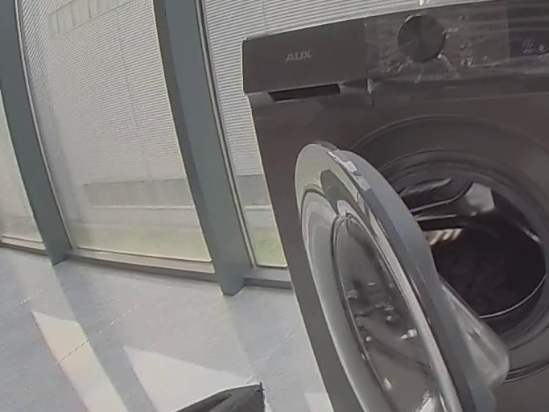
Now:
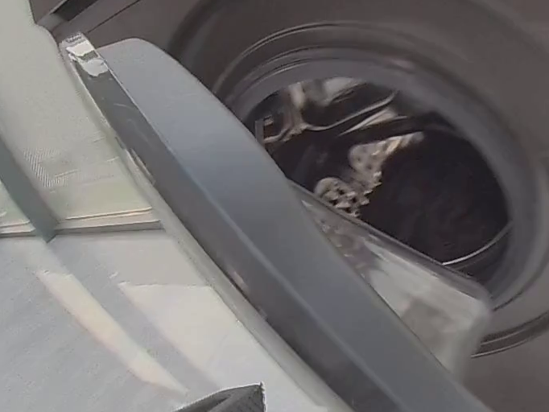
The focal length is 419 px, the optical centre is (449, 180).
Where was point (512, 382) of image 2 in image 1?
out of view
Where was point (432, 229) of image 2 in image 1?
[476, 294]
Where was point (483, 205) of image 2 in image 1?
[514, 281]
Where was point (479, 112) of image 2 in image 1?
[538, 211]
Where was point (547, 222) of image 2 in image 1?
out of view
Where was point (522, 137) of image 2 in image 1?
out of view
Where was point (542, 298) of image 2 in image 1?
out of view
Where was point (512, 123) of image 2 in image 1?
out of view
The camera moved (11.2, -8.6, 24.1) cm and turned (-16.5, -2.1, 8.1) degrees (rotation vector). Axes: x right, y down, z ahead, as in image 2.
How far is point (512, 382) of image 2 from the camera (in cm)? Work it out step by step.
In image 1: out of view, so can't triangulate
Depth: about 51.3 cm
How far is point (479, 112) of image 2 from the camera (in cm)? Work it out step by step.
In image 1: (538, 211)
Lens distortion: small
Corrected for the turn = (538, 211) rotated by (16.5, 2.1, -8.1) degrees = (552, 74)
Parallax in x = 552 - 479 = 73 px
Pixels from centre = 552 - 449 = 103 px
Depth = (focal length * move right - pixels from centre * move ahead) / parallax = (419 * 11.2 - 103 * 24.1) / 73 = (4692.8 - 2482.3) / 73 = 2210.5 / 73 = 30.3 cm
